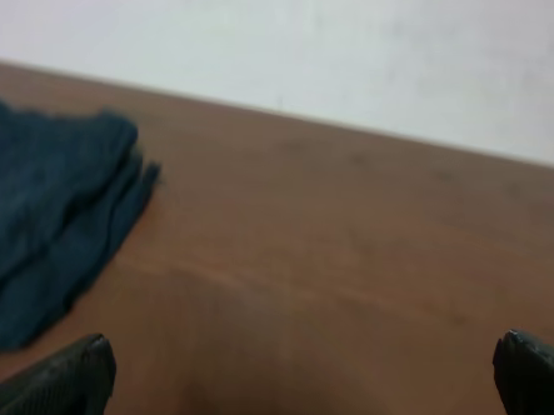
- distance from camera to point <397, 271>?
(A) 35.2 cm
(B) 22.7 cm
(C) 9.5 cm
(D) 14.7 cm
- A
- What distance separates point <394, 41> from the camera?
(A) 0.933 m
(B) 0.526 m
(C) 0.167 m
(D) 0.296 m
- B
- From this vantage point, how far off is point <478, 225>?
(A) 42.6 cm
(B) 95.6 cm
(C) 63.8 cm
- A
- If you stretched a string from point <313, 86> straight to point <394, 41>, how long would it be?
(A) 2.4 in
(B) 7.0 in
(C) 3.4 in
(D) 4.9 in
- D
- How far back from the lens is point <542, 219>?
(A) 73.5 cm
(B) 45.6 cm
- B
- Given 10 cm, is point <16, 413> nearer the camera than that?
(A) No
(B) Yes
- B
